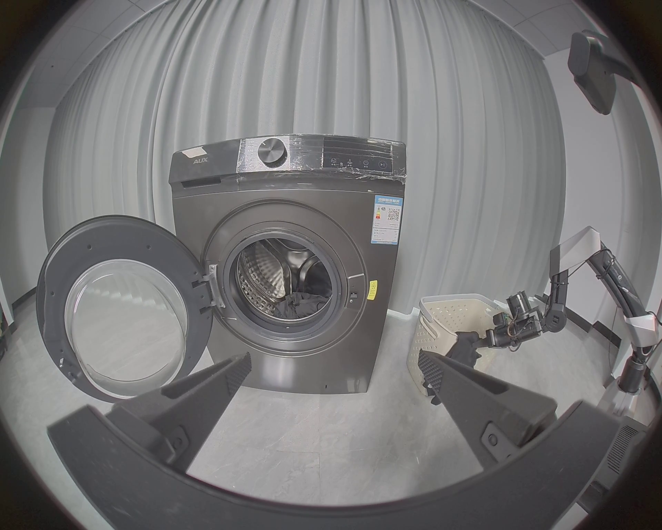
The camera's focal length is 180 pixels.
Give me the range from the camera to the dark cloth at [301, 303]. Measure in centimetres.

The z-distance from the camera to the dark cloth at [301, 303] is 61.7 cm.

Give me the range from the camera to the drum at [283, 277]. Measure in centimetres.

The z-distance from the camera to the drum at [283, 277] is 75.9 cm.

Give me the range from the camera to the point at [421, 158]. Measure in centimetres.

The z-distance from the camera to the point at [421, 158] is 84.9 cm.

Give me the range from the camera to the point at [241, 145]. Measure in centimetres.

The z-distance from the camera to the point at [241, 145] is 33.7 cm.

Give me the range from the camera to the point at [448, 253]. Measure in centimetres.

The z-distance from the camera to the point at [448, 253] is 100.2 cm.

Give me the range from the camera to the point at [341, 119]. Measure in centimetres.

The z-distance from the camera to the point at [341, 119] is 77.3 cm.

